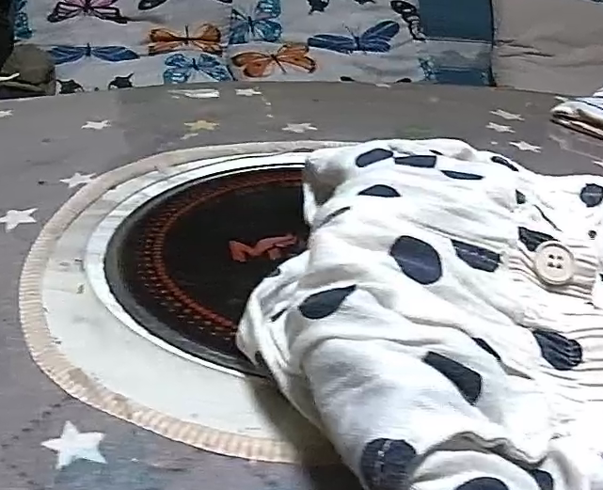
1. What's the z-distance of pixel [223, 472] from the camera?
Pixel [223, 472] sits about 215 millimeters away.
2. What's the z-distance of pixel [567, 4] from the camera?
Pixel [567, 4] sits about 2099 millimeters away.
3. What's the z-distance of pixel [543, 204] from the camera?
Pixel [543, 204] sits about 350 millimeters away.
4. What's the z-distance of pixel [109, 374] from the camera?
Pixel [109, 374] sits about 261 millimeters away.
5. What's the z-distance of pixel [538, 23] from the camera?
Pixel [538, 23] sits about 2095 millimeters away.
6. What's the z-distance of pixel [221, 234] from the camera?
Pixel [221, 234] sits about 376 millimeters away.
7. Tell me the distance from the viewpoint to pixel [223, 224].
389 millimeters.
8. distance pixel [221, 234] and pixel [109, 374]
About 131 millimeters apart.
